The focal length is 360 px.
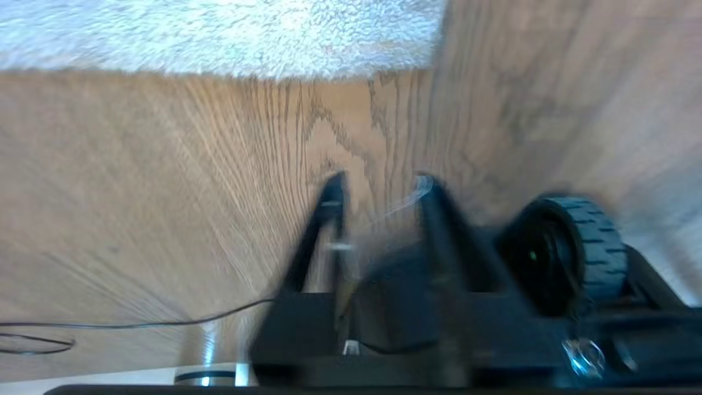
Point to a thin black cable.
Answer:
(136, 324)

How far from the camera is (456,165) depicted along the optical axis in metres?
0.48

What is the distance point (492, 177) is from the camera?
50.3 centimetres

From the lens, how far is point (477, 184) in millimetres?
513

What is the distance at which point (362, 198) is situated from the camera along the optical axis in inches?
20.16

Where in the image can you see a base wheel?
(573,253)

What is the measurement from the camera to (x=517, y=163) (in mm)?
484

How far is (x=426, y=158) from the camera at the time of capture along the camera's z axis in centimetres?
46.0

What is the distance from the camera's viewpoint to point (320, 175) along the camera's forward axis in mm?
468

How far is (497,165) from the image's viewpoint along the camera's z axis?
485 mm
